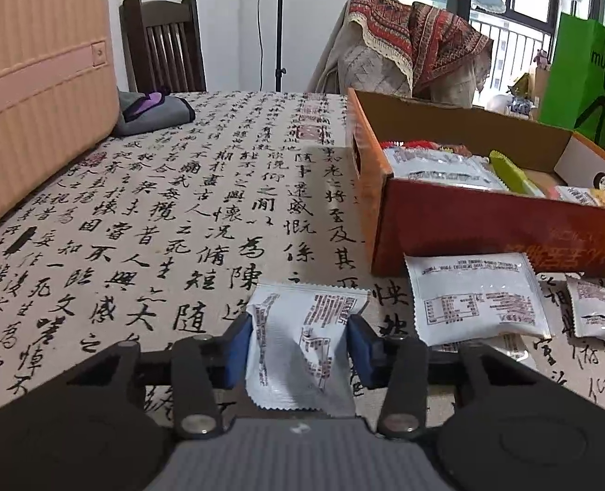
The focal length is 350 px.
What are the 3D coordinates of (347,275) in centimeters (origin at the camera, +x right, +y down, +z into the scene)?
(2.9, 1.9, 22.0)

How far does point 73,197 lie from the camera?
0.287 metres

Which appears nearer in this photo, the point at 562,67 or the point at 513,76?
the point at 562,67

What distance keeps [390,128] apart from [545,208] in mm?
234

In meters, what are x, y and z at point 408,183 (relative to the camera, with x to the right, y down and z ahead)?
(0.056, -0.032, 0.176)

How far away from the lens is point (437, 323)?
0.534 ft

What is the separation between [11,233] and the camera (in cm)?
23.6

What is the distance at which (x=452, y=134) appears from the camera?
37.2 centimetres

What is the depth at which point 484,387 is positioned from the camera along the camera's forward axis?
69mm

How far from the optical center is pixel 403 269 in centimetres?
21.3

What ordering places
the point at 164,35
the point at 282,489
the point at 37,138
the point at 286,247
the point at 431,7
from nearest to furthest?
the point at 282,489
the point at 286,247
the point at 37,138
the point at 164,35
the point at 431,7

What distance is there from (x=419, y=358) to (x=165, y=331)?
14.0 centimetres

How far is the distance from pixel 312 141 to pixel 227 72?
127.3 cm

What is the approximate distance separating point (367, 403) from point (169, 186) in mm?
252

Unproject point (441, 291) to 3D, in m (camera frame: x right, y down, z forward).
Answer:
(0.074, 0.025, 0.175)

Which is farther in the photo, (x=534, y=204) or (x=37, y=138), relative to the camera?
(x=37, y=138)

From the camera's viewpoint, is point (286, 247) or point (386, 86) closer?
point (286, 247)

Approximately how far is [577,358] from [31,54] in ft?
1.667

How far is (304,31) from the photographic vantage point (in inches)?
57.83

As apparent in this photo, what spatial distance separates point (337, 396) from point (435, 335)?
0.066 m

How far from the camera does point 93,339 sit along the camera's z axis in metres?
0.165

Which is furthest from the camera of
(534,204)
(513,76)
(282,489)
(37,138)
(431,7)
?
(513,76)

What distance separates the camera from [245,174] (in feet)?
1.074
